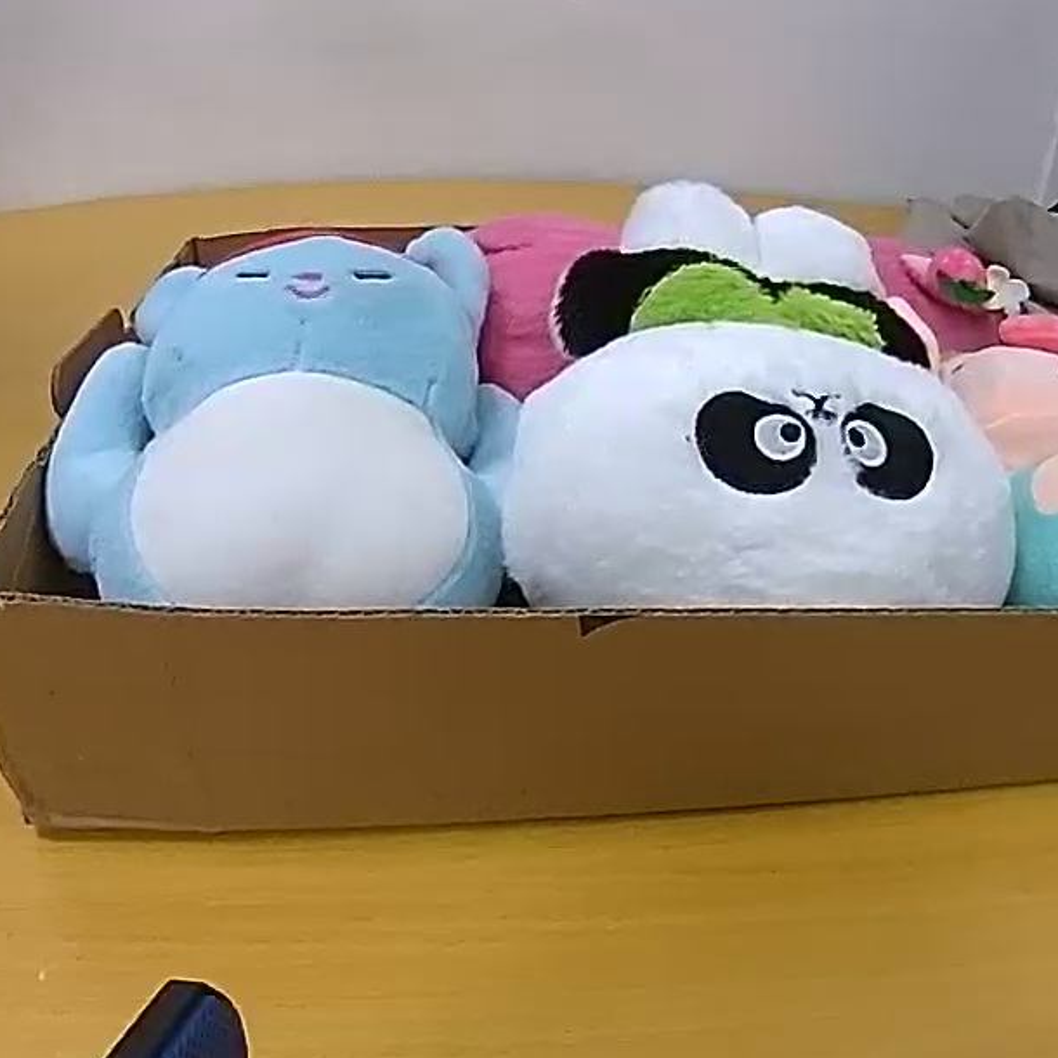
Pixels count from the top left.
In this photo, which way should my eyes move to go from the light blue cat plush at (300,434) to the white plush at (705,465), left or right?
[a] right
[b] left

[a] right

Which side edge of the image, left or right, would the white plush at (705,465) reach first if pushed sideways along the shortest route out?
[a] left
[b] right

[b] right

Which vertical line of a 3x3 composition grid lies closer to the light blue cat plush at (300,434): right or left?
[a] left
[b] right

[a] left

